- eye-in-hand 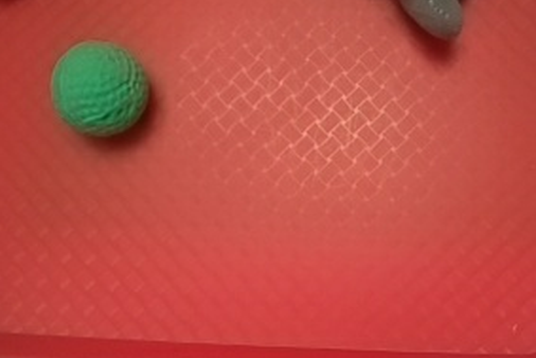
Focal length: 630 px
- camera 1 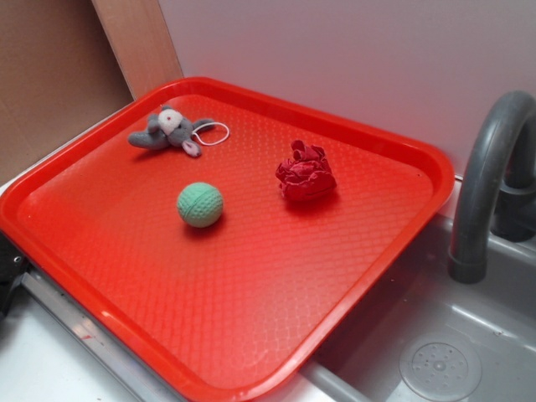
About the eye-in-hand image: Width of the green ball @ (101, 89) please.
About 1.6in
